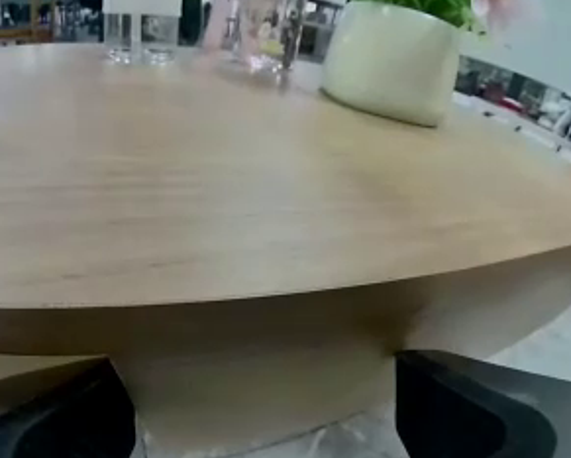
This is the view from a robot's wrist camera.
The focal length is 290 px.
Question: Camera-to-spot at (150, 164) range? Report lengths in cm.
Answer: 8.0

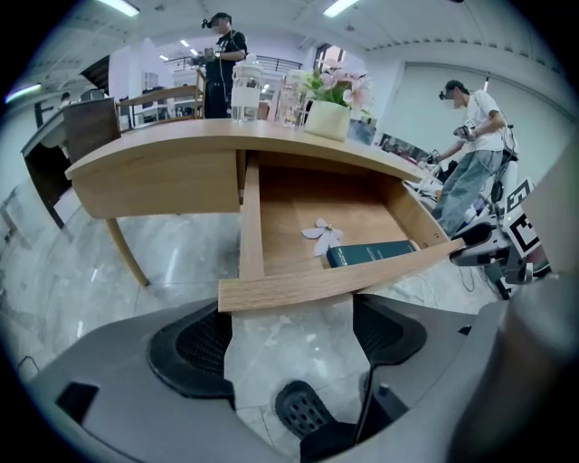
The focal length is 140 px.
Question: Camera-to-spot at (271, 118) range? Report lengths in cm.
Answer: 46.1

